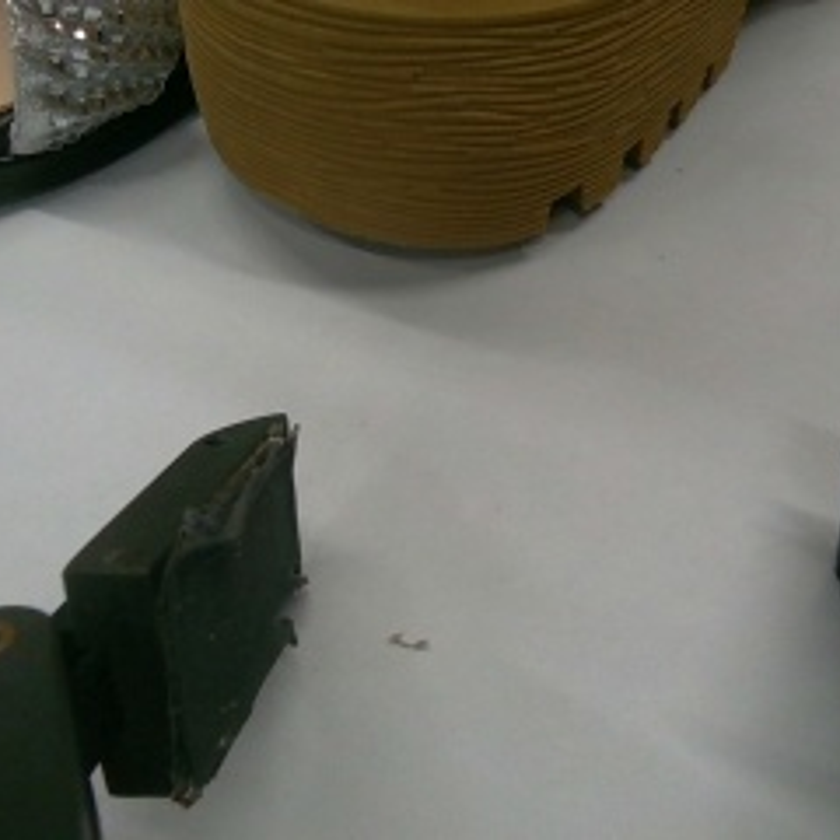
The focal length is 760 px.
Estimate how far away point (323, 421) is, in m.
0.120
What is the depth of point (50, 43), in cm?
13.5
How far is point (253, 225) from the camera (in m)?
0.146
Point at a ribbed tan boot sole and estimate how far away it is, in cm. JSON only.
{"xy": [418, 117], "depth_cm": 11.5}
